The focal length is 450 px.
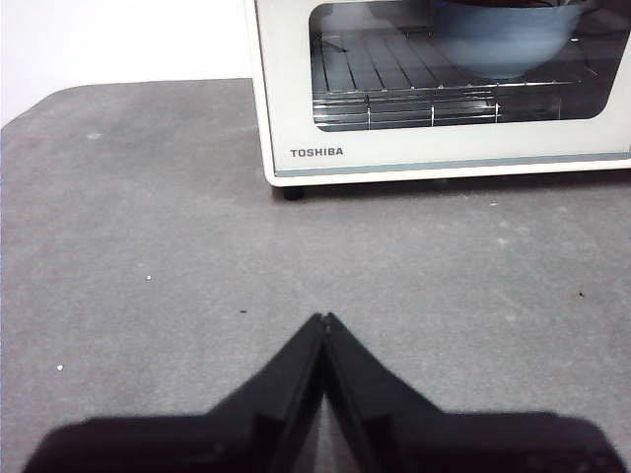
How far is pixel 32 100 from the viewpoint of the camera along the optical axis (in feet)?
2.32

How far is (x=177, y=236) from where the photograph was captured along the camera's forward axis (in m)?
0.36

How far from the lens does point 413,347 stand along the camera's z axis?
0.26 m

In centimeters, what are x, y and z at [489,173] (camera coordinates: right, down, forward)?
(13.6, -5.2, 36.7)

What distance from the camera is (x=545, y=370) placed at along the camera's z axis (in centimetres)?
24.4

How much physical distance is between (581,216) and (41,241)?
17.03 inches

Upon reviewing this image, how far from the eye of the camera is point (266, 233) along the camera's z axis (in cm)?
35.8

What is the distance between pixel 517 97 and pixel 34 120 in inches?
22.88

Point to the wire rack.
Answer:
(424, 94)

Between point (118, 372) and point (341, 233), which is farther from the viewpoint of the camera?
point (341, 233)

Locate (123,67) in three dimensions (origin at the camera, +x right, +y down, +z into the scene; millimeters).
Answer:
(-308, -263, 697)

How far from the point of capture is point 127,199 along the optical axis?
0.41m

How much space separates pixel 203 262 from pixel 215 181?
4.94 inches

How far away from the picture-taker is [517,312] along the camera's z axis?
0.918 ft

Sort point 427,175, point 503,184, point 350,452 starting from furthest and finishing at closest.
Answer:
point 503,184, point 427,175, point 350,452

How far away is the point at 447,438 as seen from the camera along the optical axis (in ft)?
0.17

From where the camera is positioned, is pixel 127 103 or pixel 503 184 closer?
pixel 503 184

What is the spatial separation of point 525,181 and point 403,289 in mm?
191
